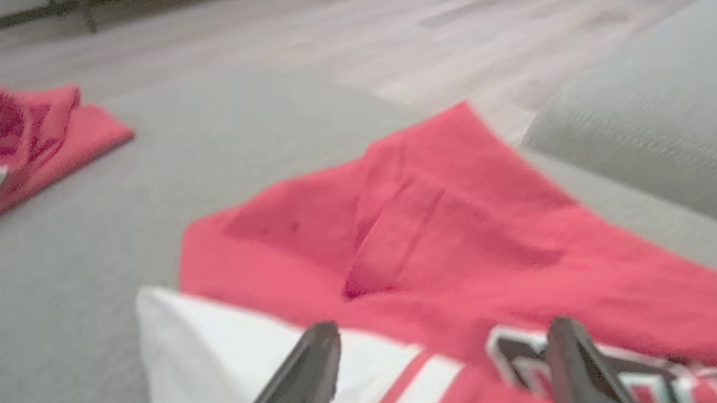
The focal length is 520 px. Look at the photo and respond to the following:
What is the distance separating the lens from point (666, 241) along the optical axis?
241 mm

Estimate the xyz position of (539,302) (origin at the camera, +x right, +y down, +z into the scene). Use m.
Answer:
(0.067, 0.037, 0.184)

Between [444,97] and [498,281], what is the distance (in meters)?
1.179

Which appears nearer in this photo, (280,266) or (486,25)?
(280,266)

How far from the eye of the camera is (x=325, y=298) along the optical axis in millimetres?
191

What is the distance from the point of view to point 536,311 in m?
0.180

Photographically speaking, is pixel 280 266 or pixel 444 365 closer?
pixel 444 365

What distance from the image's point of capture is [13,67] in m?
1.740

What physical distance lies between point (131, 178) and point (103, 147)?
5.0 centimetres

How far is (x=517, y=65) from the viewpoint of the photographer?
1.472 meters

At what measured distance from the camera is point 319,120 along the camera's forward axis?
39.3 centimetres

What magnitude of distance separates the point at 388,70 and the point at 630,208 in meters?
1.277

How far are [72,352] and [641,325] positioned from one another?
220mm

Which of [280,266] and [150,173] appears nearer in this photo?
[280,266]

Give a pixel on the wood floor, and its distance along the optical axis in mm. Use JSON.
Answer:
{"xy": [446, 13], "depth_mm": 1902}

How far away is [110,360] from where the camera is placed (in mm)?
208

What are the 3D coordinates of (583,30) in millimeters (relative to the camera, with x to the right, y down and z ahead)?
(718, -546, 1681)

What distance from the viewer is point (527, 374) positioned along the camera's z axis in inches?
5.94
